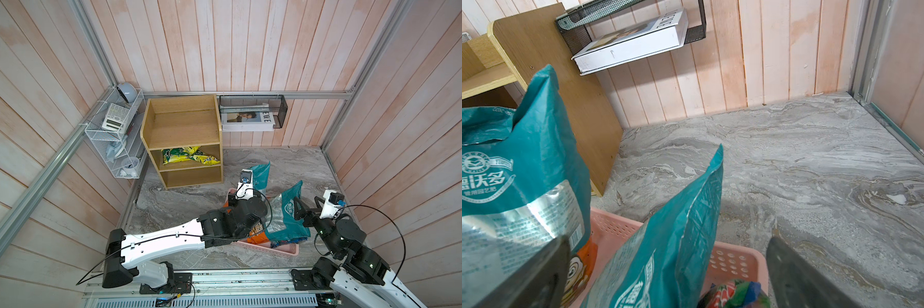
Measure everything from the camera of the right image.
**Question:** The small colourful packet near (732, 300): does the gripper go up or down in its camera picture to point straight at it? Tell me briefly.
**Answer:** Camera frame says down.

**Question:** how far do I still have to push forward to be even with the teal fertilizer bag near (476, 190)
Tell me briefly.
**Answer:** About 75 millimeters along the axis.

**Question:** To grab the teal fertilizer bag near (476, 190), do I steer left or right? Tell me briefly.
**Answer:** Confirmed: left.

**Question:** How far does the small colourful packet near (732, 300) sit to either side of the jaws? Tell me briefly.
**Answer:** Around 51 millimeters right.

